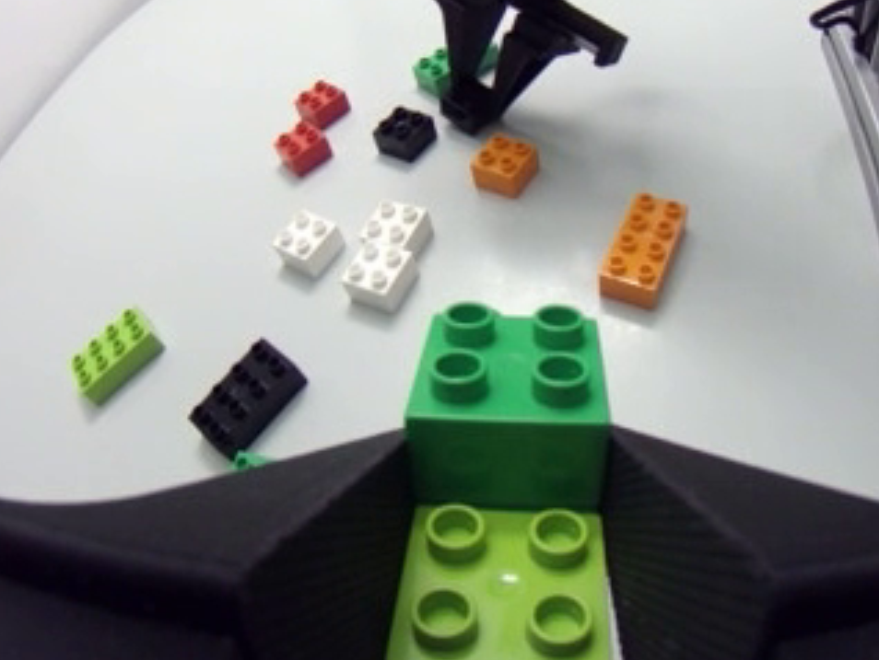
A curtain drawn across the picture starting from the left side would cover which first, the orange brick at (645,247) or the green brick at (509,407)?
the green brick
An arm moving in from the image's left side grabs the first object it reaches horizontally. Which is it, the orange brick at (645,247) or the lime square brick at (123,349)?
the lime square brick
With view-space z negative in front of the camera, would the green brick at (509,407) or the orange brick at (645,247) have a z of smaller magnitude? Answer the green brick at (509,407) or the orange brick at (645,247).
the green brick
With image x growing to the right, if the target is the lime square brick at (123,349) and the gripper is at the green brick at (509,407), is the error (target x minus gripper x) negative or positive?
negative
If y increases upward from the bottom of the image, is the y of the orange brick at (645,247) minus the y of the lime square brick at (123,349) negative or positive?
positive
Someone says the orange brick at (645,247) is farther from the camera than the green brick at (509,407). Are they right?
yes
